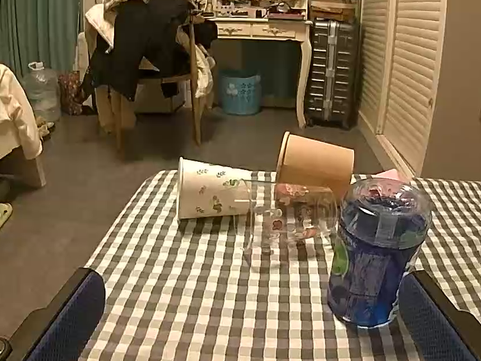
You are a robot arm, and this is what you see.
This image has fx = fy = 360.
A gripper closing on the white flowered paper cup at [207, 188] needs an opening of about 55 millimeters.
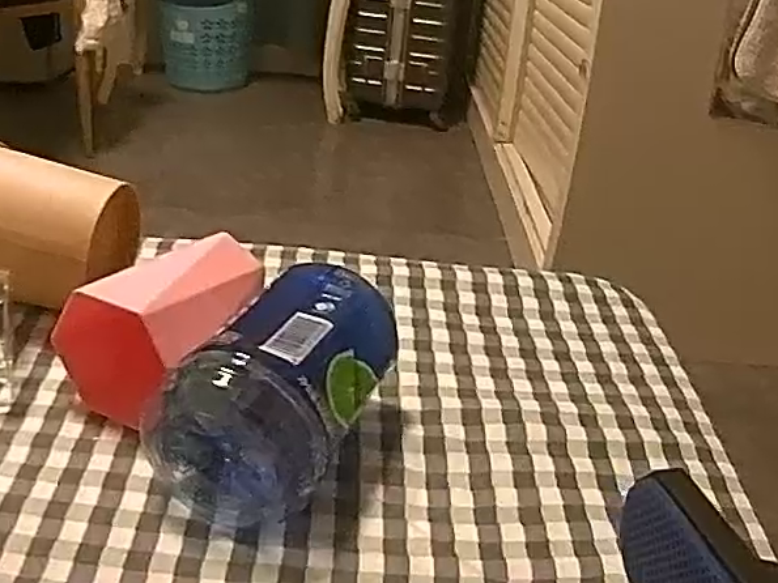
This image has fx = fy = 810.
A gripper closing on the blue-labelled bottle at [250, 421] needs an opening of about 59 millimeters.
